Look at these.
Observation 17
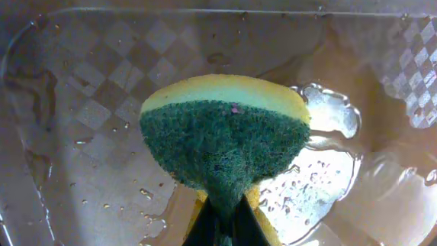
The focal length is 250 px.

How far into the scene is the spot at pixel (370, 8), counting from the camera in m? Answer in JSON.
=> {"value_m": 0.153}
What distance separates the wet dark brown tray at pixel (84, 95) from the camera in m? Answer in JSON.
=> {"value_m": 0.120}
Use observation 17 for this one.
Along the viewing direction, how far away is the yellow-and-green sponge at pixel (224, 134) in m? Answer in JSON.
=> {"value_m": 0.077}
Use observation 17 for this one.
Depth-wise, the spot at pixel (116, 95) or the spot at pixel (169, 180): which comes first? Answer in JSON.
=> {"value": "spot at pixel (116, 95)"}
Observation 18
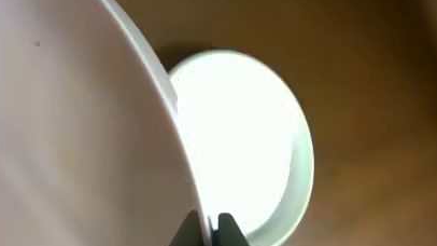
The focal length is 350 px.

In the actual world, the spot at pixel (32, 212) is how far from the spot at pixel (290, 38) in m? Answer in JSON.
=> {"value_m": 0.404}
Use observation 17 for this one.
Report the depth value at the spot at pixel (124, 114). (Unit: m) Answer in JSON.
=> {"value_m": 0.129}
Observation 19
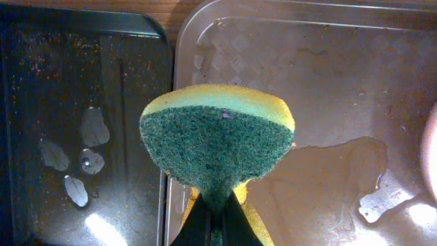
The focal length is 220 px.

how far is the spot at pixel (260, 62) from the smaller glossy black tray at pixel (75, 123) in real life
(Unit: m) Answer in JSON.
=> {"value_m": 0.190}
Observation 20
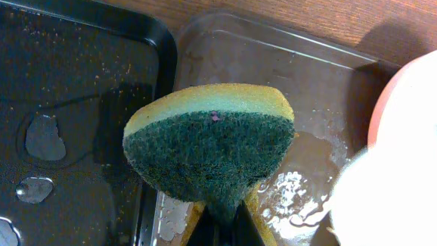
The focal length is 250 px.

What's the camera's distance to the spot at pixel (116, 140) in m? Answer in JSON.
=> {"value_m": 0.203}
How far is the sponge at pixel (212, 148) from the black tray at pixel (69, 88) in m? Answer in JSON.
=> {"value_m": 0.162}
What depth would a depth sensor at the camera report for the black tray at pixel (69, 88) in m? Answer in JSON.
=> {"value_m": 0.189}
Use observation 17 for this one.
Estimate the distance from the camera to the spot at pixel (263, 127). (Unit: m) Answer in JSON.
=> {"value_m": 0.078}
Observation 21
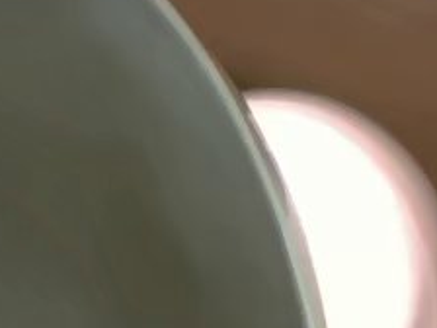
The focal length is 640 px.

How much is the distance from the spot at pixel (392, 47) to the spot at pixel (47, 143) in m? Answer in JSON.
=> {"value_m": 0.408}
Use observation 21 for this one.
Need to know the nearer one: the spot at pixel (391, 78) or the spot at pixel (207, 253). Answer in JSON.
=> {"value": "spot at pixel (207, 253)"}
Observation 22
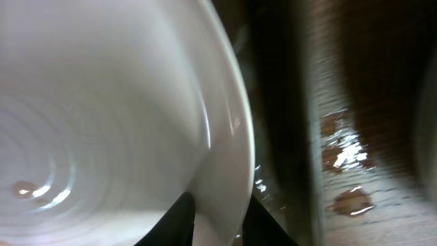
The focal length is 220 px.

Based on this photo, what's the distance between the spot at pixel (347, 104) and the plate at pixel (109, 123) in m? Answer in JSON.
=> {"value_m": 0.091}
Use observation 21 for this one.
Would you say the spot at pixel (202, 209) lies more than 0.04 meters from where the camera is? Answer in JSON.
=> {"value": true}
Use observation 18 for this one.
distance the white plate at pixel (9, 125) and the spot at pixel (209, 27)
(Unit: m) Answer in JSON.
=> {"value_m": 0.304}
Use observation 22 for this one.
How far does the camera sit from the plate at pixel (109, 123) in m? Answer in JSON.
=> {"value_m": 0.086}
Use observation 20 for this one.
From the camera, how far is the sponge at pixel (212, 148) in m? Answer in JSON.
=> {"value_m": 0.076}
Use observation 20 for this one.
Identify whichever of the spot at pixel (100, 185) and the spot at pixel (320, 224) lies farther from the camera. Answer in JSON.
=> {"value": "spot at pixel (320, 224)"}
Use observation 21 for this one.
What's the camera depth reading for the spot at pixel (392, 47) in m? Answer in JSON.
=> {"value_m": 0.485}
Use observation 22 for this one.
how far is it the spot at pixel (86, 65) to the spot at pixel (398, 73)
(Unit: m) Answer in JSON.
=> {"value_m": 0.110}
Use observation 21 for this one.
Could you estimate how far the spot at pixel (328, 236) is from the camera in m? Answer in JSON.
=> {"value_m": 0.365}
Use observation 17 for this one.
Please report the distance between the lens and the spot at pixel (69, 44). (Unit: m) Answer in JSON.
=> {"value_m": 0.111}
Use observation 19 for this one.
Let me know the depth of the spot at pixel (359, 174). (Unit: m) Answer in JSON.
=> {"value_m": 0.204}
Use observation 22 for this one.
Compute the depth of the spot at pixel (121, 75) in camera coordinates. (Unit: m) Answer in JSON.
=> {"value_m": 0.079}
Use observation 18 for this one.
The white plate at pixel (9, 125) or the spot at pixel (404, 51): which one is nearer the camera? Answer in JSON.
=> {"value": "white plate at pixel (9, 125)"}
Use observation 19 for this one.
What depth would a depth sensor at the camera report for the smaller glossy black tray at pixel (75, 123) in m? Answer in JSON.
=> {"value_m": 0.220}
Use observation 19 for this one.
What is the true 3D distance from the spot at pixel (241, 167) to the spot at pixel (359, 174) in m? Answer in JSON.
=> {"value_m": 0.176}
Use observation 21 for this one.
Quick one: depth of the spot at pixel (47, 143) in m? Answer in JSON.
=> {"value_m": 0.124}
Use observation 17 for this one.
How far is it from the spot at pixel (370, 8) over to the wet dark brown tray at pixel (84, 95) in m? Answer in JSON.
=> {"value_m": 0.176}
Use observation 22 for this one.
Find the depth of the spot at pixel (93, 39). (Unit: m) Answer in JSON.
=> {"value_m": 0.074}
